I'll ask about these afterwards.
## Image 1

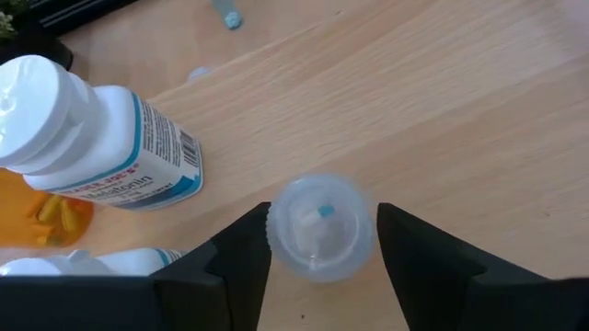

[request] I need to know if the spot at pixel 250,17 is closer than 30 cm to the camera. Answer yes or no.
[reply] No
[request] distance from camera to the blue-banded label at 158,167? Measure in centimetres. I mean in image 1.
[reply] 13.1 cm
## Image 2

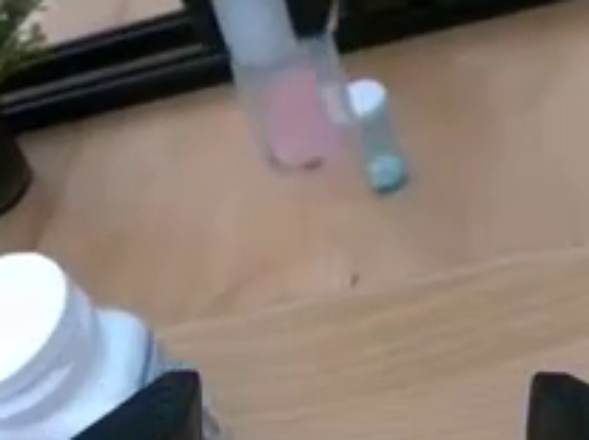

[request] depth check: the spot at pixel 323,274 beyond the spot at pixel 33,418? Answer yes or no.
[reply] Yes
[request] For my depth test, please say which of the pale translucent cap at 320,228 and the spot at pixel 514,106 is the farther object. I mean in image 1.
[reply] The spot at pixel 514,106
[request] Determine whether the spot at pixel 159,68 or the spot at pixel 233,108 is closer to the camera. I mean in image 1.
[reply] The spot at pixel 233,108
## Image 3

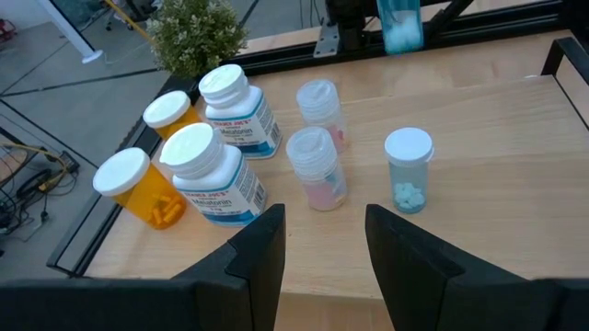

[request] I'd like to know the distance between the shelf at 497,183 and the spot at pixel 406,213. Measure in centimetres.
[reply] 6.4 cm
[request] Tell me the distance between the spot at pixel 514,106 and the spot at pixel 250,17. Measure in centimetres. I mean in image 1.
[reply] 34.3 cm
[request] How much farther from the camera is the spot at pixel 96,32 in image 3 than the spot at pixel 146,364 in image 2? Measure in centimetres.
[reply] 430.6 cm
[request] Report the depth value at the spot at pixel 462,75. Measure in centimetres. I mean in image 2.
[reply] 55.5 cm
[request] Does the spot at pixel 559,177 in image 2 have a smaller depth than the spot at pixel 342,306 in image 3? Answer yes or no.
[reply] No
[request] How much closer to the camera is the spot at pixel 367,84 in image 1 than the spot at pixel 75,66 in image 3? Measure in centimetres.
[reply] 367.0 cm
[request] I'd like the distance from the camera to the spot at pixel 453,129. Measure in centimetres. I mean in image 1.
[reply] 14.8 cm
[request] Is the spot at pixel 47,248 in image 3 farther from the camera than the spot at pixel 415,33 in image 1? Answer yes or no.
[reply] Yes
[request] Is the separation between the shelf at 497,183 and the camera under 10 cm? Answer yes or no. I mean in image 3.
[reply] No
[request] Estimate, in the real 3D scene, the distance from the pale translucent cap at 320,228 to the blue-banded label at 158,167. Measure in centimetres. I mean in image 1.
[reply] 8.2 cm
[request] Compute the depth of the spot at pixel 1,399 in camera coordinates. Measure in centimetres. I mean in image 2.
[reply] 19.7 cm
